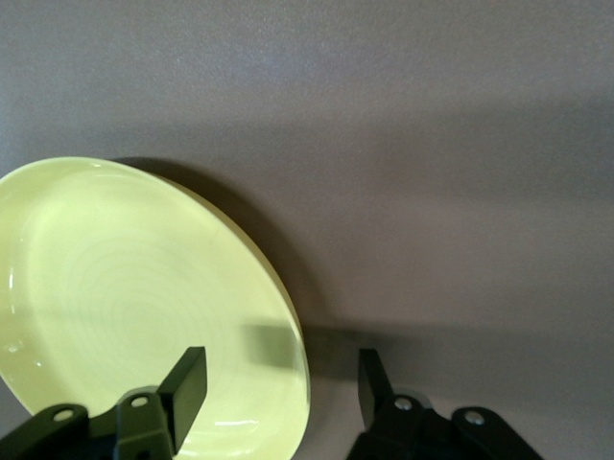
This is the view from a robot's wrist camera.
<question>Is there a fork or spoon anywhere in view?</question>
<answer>No</answer>
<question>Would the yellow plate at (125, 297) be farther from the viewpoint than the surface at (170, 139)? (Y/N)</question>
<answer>Y.</answer>
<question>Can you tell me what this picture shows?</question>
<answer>A shiny, pale yellow round plate lies on a plain grey surface, with the two black fingers of a gripper reaching in from the bottom edge.</answer>
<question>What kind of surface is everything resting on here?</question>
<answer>A plain grey surface</answer>
